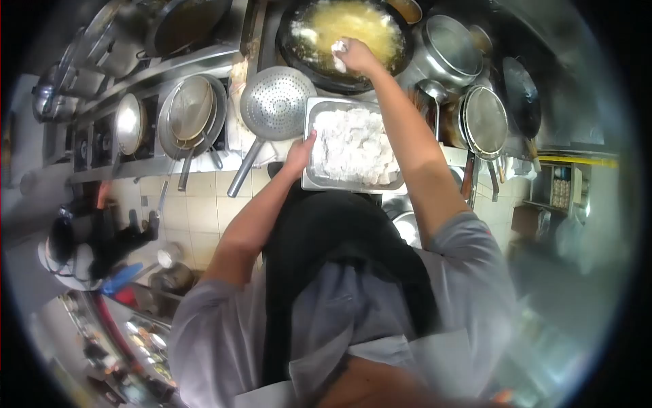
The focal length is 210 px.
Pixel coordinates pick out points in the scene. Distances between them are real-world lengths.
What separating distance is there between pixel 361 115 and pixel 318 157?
18.8cm

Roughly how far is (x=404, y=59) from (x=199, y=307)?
2.671 feet

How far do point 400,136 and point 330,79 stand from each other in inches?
12.67

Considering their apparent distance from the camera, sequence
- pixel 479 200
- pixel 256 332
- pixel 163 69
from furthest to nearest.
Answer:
pixel 479 200 > pixel 163 69 > pixel 256 332

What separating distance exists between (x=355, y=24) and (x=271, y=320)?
2.615ft

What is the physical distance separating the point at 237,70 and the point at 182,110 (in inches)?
10.62

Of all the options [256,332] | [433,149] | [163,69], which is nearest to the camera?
[256,332]

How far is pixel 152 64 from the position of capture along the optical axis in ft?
1.817

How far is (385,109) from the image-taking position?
399mm

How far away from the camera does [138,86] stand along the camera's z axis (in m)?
0.730

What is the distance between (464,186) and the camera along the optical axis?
1.744 feet

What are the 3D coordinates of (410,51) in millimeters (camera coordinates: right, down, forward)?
(313, -485, 529)

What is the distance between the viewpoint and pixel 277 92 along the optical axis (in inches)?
26.13

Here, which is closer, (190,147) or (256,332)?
(256,332)

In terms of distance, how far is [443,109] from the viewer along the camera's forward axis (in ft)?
2.193

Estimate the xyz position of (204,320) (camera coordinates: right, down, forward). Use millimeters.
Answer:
(-133, 149, 188)

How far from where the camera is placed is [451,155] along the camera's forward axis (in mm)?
722

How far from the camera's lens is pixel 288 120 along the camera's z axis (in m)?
0.689

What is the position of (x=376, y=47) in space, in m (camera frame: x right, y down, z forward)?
(0.193, -0.475, 0.533)

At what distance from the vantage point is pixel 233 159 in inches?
28.92

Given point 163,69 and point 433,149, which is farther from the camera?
point 163,69

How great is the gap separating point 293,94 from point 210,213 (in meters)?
1.210

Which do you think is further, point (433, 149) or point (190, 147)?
point (190, 147)
